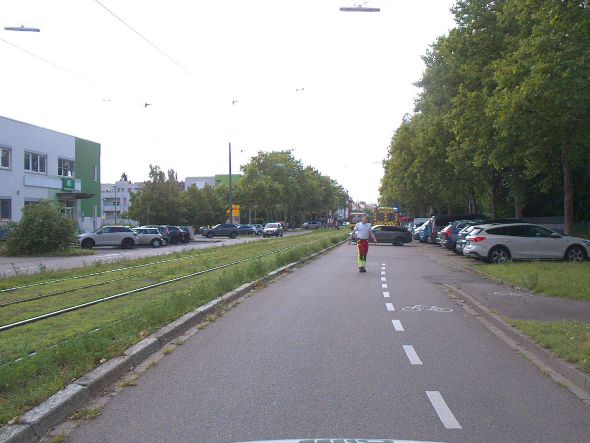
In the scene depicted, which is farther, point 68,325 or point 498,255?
point 498,255

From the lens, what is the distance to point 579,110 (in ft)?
69.7

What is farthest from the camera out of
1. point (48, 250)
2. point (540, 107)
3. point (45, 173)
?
point (45, 173)

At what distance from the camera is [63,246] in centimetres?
3363

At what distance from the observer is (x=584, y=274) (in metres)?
13.9

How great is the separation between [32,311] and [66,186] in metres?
47.6

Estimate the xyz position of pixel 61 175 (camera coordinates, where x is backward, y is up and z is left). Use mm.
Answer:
(-54989, 3987, 21249)

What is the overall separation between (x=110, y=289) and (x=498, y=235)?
13861 millimetres

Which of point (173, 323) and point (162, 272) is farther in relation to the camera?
point (162, 272)

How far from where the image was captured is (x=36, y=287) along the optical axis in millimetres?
14590

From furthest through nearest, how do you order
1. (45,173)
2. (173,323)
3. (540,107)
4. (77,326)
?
(45,173) → (540,107) → (77,326) → (173,323)

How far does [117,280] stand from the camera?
1658 cm

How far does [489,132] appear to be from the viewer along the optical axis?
22.3 meters

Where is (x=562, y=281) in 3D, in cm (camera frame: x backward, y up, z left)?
(-1261, -123, -573)

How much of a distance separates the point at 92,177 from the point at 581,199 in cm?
4555

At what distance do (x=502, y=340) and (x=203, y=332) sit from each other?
3921mm

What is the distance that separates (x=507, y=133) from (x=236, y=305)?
13974mm

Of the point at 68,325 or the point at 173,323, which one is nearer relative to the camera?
the point at 173,323

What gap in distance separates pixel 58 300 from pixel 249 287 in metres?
3.84

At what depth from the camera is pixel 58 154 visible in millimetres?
54317

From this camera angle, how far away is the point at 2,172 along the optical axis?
46.5 m

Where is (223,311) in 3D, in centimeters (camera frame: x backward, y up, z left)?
(-971, -139, 115)

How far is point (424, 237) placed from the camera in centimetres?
4660
